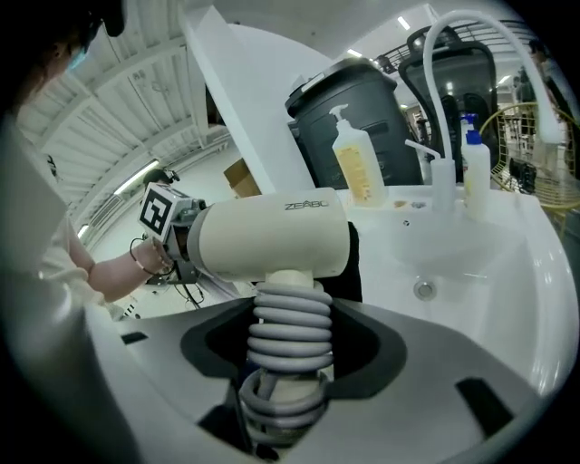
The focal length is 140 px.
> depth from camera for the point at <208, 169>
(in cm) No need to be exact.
288
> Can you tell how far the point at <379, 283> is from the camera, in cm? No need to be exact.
33
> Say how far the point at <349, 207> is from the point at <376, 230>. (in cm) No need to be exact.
12
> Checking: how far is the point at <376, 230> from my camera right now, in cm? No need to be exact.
39
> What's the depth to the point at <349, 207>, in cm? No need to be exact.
46
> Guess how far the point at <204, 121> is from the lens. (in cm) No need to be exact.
191
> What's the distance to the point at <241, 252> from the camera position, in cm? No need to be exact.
9
